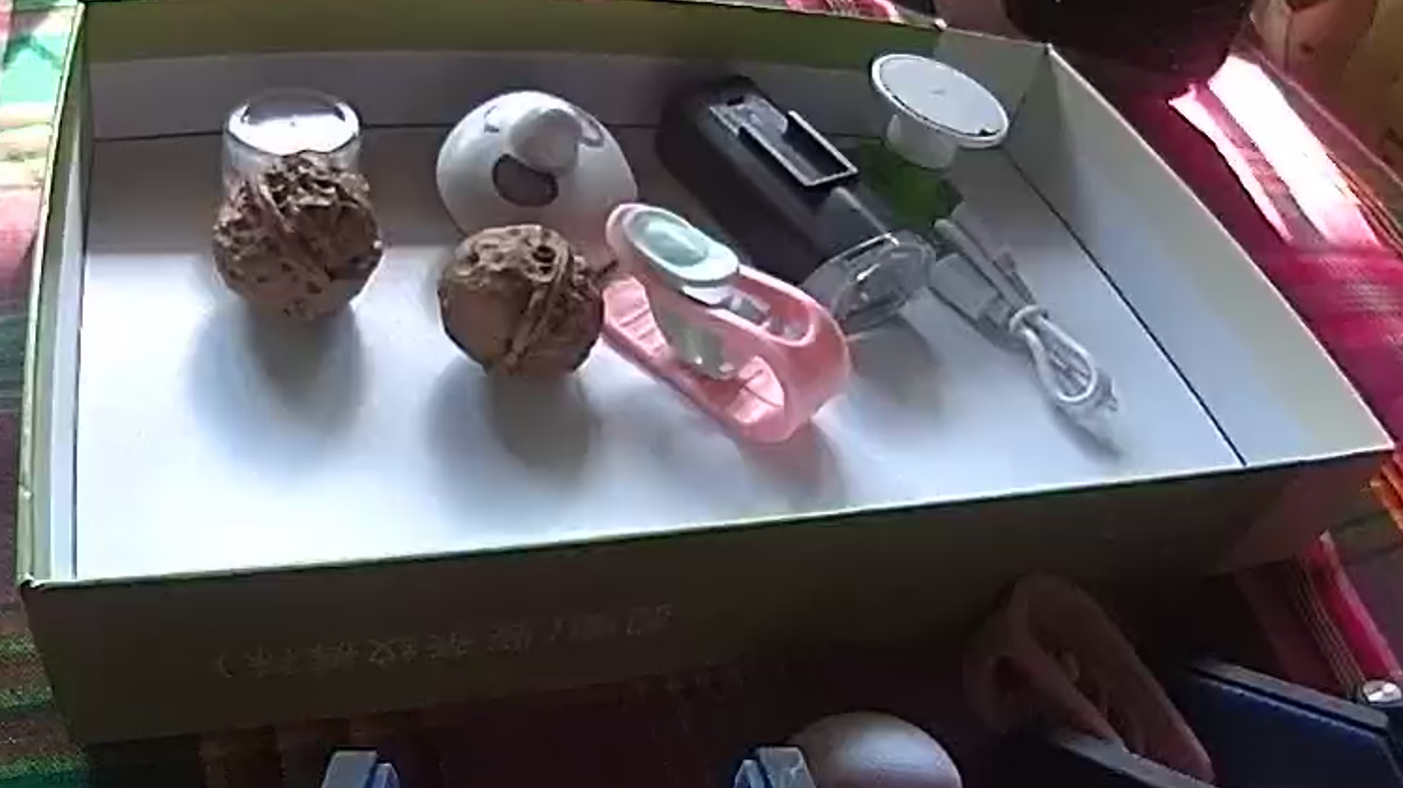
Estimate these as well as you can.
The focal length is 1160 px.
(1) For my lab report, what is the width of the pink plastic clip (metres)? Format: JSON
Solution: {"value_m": 0.025}
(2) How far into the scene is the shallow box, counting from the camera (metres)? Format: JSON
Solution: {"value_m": 0.172}
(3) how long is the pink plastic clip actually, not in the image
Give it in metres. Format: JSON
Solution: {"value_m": 0.046}
